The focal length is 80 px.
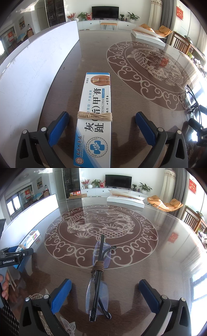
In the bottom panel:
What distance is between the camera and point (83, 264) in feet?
0.431

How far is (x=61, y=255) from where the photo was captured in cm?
14.3

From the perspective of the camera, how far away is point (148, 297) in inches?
2.85

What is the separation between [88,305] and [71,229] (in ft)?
0.620

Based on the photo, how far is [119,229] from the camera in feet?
0.624

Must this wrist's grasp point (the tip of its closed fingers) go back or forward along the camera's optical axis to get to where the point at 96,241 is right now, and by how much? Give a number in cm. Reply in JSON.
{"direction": "forward", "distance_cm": 3.6}

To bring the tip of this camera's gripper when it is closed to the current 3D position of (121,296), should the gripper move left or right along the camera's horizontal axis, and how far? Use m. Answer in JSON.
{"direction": "right", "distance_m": 0.023}

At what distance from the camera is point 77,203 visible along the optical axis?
36.7cm

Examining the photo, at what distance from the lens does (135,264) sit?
131 millimetres

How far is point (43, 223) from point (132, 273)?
1.245 feet

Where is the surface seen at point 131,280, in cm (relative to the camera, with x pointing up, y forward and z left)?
(-3.7, 11.5, -4.2)

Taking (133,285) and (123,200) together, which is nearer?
(133,285)

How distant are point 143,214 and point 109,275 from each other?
29.6 cm

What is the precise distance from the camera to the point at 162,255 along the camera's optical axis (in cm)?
14.4

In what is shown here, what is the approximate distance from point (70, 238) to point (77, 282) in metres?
0.109

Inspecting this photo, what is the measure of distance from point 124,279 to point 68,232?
6.79 inches

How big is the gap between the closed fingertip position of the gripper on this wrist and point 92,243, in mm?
77

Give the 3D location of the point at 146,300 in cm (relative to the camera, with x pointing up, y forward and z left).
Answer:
(-5.2, 7.6, -5.0)

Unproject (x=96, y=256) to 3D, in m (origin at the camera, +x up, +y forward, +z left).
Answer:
(0.000, 0.141, 0.015)

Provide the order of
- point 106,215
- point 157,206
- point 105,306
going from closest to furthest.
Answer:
point 105,306
point 106,215
point 157,206

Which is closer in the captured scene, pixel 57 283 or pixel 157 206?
pixel 57 283

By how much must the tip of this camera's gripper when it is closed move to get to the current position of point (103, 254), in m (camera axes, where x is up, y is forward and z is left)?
(0.040, 0.001, 0.003)

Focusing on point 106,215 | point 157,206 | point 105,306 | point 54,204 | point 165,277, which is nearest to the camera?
point 105,306

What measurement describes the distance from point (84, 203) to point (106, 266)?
0.383m

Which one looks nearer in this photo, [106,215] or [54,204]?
[106,215]

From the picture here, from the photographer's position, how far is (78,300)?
9.7cm

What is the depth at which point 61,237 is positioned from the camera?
0.580 ft
